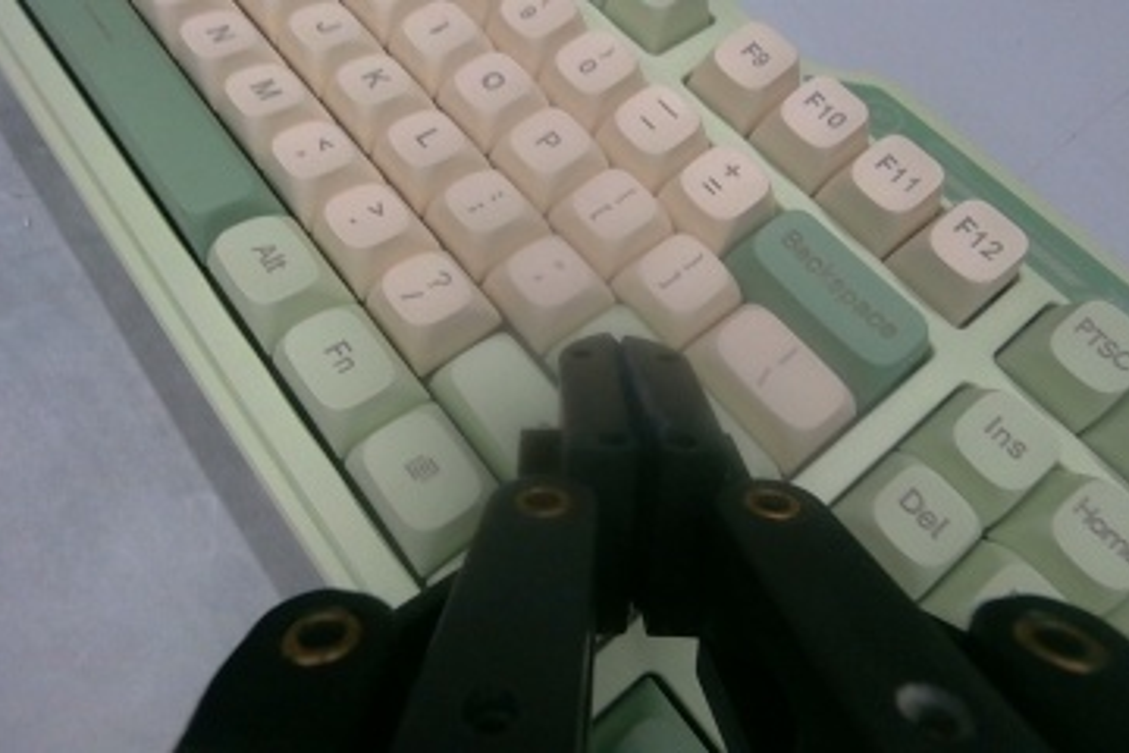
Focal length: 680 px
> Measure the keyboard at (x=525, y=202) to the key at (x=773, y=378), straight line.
5 centimetres
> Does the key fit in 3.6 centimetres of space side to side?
Yes
